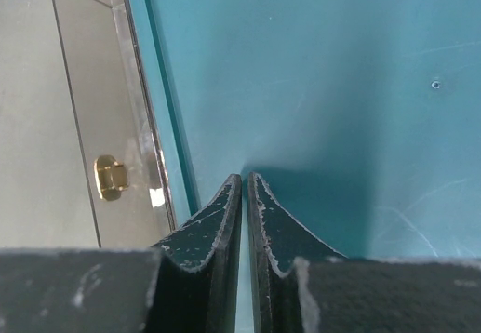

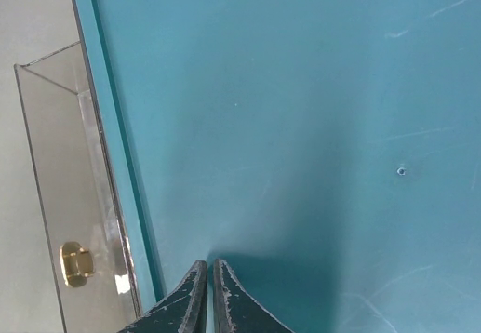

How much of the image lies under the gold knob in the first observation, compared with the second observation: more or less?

more

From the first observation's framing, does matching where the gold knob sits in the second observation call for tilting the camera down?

no

